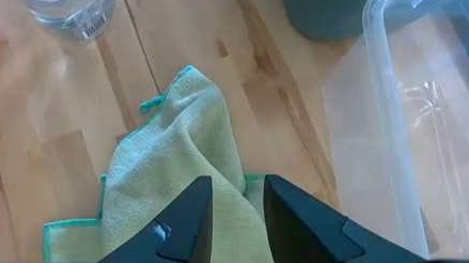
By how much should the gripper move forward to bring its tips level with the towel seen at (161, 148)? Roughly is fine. 18 centimetres
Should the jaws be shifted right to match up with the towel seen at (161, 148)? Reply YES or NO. NO
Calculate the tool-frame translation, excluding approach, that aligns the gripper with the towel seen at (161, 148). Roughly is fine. 5 centimetres to the left, then 6 centimetres down
